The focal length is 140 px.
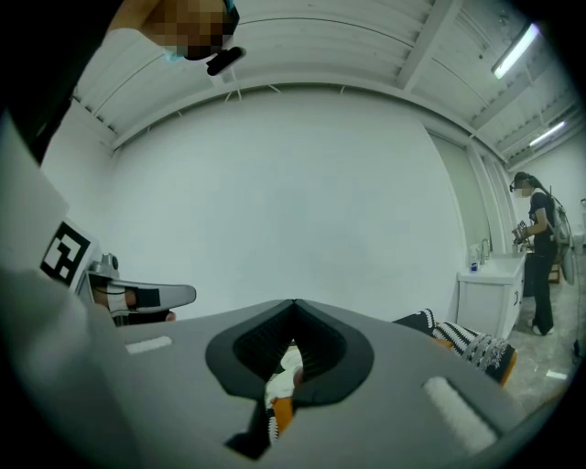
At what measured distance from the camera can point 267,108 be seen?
3.182ft

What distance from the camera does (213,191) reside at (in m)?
0.815

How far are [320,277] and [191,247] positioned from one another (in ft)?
2.577

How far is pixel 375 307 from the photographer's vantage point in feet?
2.218

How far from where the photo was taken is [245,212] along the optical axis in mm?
784

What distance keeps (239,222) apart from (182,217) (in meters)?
0.434

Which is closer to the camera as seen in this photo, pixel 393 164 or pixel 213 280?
pixel 213 280

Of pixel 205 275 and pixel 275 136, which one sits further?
pixel 275 136

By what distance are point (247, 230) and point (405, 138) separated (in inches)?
61.66

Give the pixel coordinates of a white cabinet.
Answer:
[485, 298]

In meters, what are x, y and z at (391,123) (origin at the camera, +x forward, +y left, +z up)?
(0.959, -0.954, 1.075)

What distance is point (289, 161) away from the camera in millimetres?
849

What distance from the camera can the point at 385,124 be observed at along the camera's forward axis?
0.950 meters

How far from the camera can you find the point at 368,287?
69.9 cm

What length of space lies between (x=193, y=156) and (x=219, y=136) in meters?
0.259

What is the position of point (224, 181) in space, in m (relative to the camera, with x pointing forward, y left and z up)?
(0.827, 0.450, 0.343)

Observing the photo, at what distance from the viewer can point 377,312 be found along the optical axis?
0.669 m
